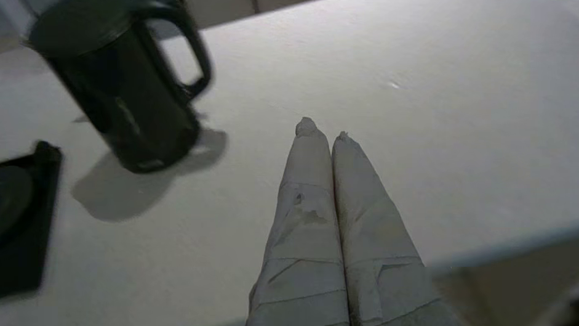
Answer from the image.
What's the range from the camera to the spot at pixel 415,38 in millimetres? 688 mm.
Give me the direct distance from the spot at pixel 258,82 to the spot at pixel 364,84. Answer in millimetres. 179 mm.
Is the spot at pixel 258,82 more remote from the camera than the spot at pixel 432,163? Yes.
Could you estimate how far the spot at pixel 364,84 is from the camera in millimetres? 641 mm.
